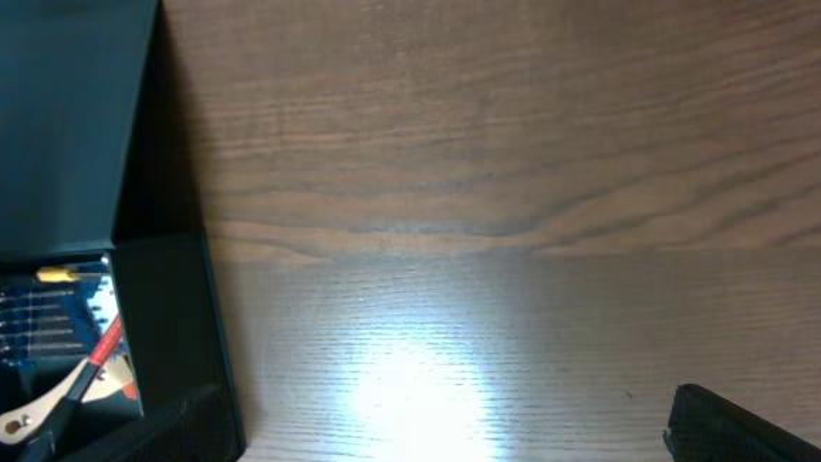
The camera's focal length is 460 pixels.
To center the lid on the tool axis, the gripper moves 26.1 cm to the left and 7.3 cm up.
Projected onto the approach axis, the distance from the fingertips to the lid comes to 27.3 cm.
